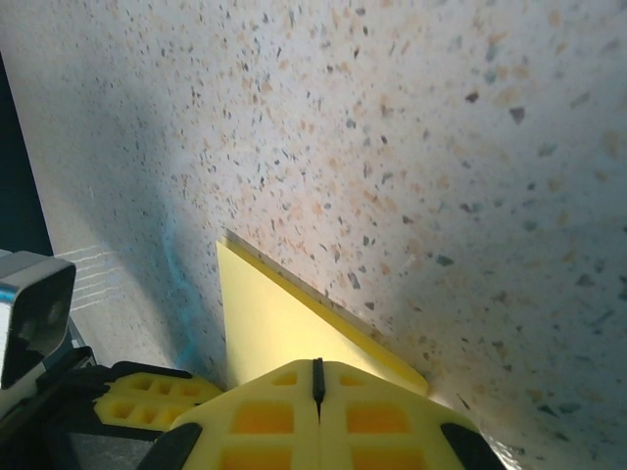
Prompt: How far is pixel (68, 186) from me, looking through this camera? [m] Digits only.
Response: 0.374

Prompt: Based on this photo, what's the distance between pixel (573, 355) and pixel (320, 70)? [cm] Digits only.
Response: 7.9

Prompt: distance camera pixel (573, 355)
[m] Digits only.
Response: 0.065

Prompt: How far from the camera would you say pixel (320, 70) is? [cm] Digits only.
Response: 9.2

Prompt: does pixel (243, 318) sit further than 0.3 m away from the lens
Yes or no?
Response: No

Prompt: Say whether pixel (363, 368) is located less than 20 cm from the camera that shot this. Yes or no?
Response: Yes

